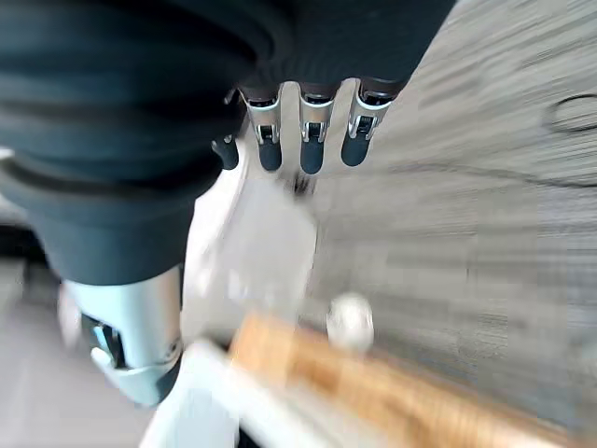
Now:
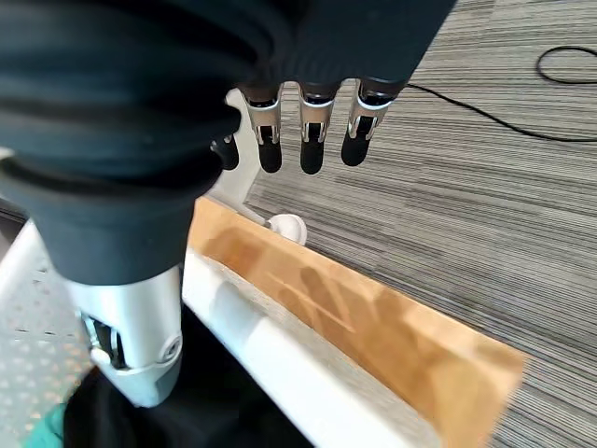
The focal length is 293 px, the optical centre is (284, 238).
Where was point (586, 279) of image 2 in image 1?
out of view
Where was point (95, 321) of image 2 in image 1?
on the gripper
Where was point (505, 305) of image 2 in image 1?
out of view
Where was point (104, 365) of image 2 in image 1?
on the gripper
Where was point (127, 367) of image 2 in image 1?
on the gripper
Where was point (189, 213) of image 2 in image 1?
on the gripper
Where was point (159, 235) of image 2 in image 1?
on the gripper
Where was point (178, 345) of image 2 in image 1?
on the gripper
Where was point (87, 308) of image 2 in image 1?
on the gripper
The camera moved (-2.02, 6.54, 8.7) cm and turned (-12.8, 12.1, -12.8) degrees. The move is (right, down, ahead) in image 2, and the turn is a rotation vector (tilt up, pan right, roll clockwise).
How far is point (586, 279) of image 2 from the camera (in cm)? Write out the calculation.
Same point in image 1: out of view, so can't triangulate
Depth ≈ 43.1 cm
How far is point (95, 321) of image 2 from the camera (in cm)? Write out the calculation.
Same point in image 1: it moves with the camera, so can't triangulate
Depth ≈ 6.1 cm
